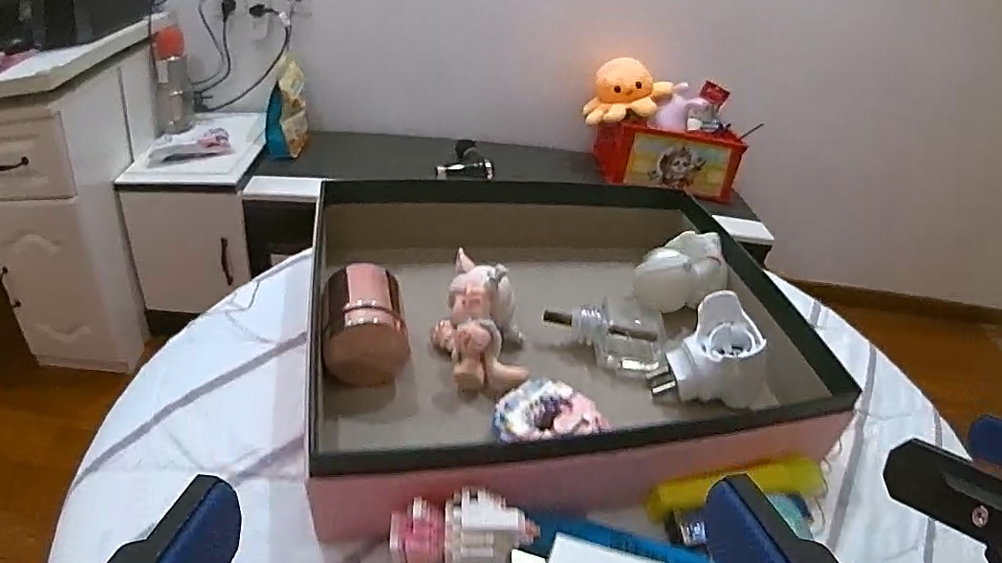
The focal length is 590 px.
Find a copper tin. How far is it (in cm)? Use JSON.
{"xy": [364, 324], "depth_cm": 28.5}
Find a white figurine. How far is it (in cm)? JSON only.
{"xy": [683, 264], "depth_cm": 37.4}
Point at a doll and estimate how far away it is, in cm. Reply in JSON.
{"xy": [482, 316], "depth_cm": 31.4}
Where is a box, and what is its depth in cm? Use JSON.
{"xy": [577, 484], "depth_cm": 24.2}
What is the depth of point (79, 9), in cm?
88.0
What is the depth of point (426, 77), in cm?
134.0
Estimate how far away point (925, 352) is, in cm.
160.6
